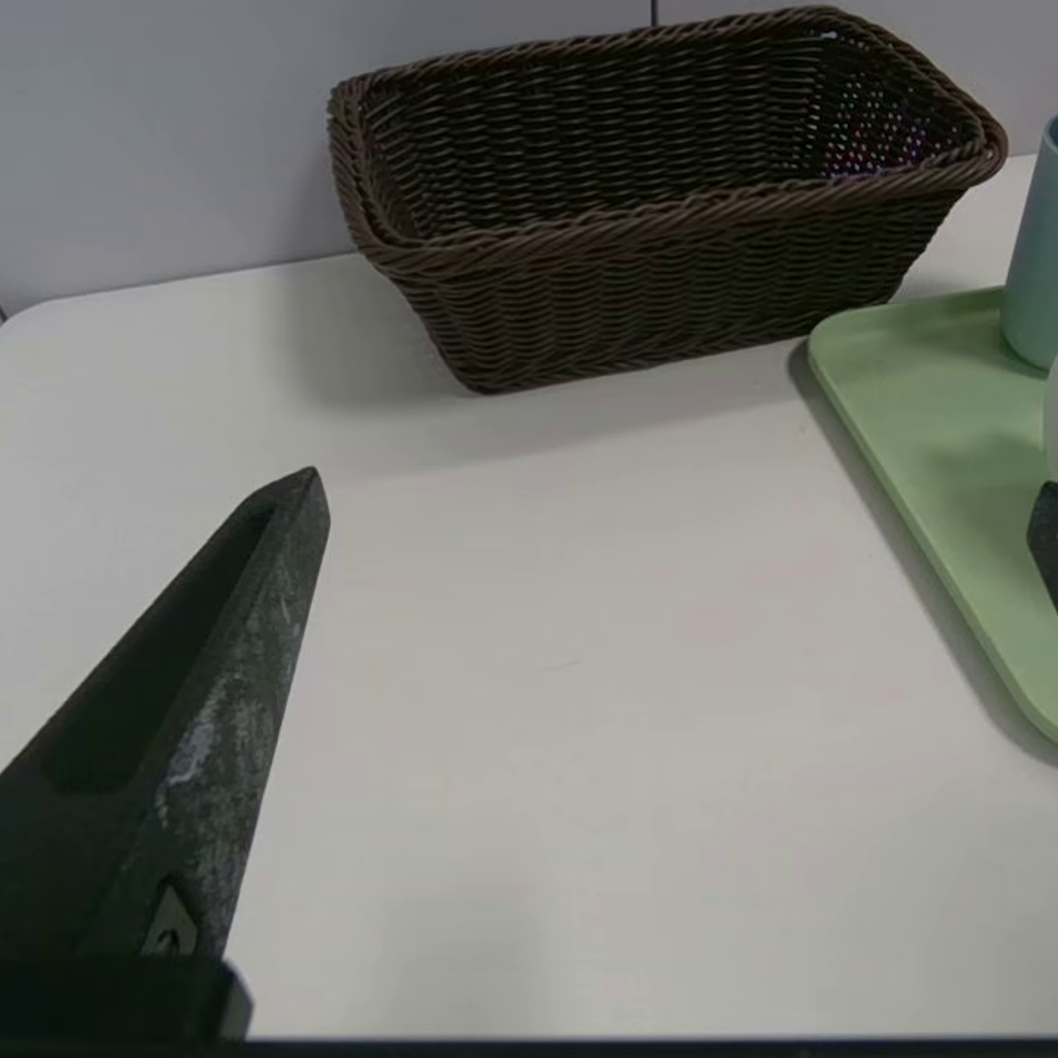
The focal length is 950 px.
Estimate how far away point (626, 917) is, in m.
0.284
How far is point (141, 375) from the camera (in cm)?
50.3
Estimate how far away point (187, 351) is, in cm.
51.6
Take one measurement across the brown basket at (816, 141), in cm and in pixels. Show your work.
Actual size ~ 28.6 cm
Edges: (358, 244), (1002, 131)
Size in pixels = sqrt((1002 - 358)**2 + (244 - 131)**2) = 654 px
